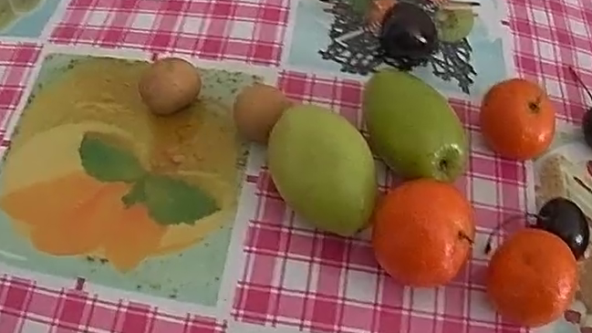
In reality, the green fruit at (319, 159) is 5cm wide.
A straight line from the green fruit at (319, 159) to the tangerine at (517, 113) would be 10cm long.
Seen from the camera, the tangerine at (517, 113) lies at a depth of 21cm.
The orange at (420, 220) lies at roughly 19cm from the camera.
